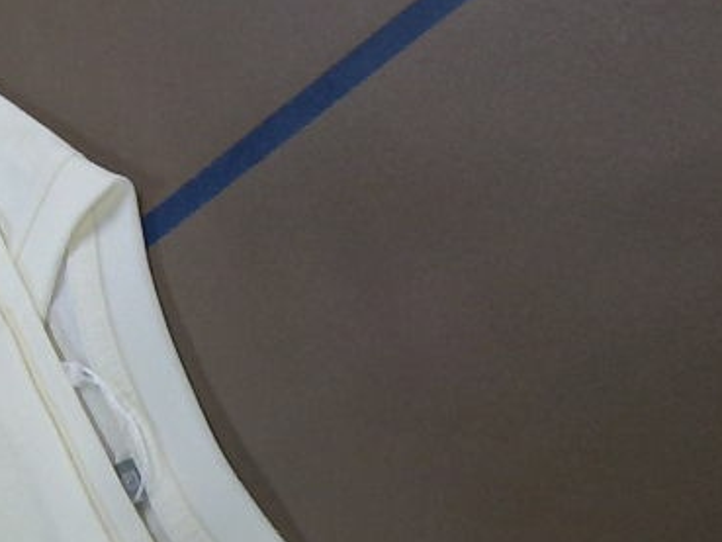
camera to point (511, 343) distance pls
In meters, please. 0.242m.
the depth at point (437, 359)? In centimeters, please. 24.9cm.
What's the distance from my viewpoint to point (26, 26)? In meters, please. 0.327m.
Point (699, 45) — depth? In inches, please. 9.3in.
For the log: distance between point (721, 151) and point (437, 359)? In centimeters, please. 9.2cm.
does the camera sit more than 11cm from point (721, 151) Yes.
